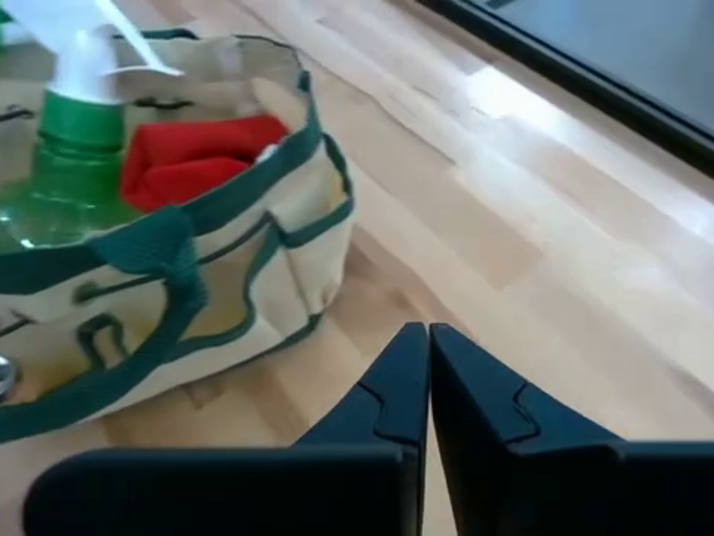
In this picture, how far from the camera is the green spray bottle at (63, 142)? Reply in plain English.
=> From the viewpoint of this photo, the green spray bottle at (63, 142) is 20.6 centimetres away.
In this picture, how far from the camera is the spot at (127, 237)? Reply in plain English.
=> From the viewpoint of this photo, the spot at (127, 237) is 15.0 centimetres away.
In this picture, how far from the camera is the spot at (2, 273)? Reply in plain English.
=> From the viewpoint of this photo, the spot at (2, 273) is 14.9 centimetres away.
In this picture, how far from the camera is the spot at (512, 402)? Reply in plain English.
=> From the viewpoint of this photo, the spot at (512, 402) is 6.7 centimetres away.
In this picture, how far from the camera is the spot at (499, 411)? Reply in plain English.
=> From the viewpoint of this photo, the spot at (499, 411) is 6.5 centimetres away.
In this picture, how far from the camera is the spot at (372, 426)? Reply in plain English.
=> From the viewpoint of this photo, the spot at (372, 426) is 6.2 centimetres away.
